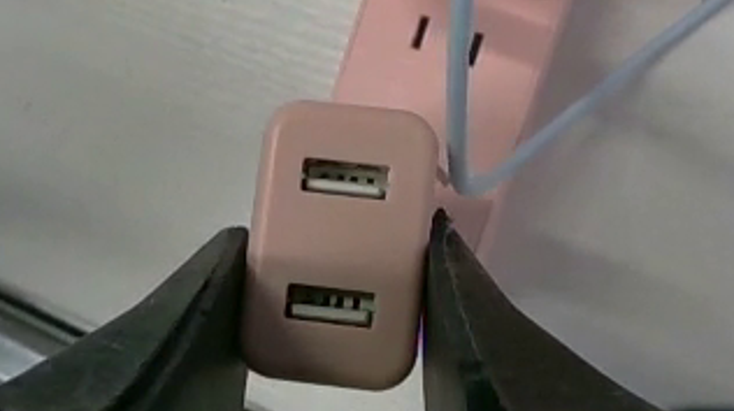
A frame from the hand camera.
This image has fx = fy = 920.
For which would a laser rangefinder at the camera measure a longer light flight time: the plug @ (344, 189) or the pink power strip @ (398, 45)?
The pink power strip

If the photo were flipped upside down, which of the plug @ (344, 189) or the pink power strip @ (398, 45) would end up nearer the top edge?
The plug

